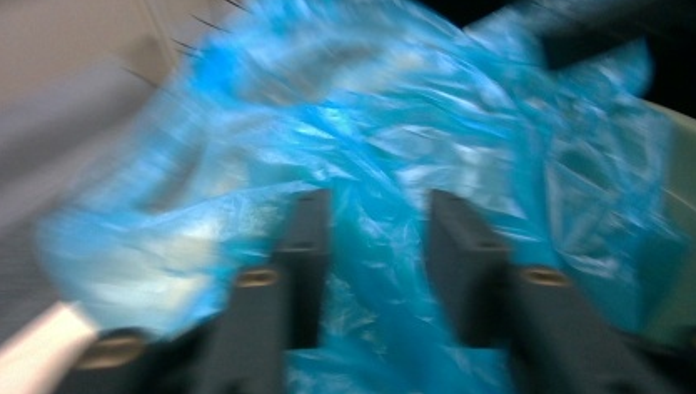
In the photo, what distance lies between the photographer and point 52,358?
30.2cm

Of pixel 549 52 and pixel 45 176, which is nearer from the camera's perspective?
pixel 549 52

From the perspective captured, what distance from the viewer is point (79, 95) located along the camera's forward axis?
1723mm

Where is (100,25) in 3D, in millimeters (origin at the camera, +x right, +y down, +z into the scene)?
(-852, -590, 1243)

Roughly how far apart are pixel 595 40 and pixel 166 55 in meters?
1.671

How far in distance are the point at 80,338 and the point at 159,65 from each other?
1.546 m

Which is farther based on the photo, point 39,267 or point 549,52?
point 39,267

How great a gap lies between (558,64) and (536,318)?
0.276 feet

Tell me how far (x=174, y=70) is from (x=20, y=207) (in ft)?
2.462

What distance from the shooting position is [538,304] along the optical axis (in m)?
0.062

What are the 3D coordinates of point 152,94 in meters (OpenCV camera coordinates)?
(-0.923, -0.485, 1.708)

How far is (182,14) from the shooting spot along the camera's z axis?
1.406 m

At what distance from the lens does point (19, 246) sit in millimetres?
1168

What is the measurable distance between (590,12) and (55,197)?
1.646 metres

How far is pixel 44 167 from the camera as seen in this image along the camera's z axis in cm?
140.8

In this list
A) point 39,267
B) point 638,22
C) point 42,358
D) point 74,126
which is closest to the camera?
point 638,22

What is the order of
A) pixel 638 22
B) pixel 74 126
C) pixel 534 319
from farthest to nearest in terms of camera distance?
pixel 74 126 > pixel 638 22 > pixel 534 319

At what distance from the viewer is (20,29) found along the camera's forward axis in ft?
3.603

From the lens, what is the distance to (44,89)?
176.4 centimetres

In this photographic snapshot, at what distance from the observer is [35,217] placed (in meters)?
1.244

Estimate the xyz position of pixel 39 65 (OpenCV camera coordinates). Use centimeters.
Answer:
(-99.8, -42.4, 116.8)

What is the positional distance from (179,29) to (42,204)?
1.081m

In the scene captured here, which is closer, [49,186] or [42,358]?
[42,358]
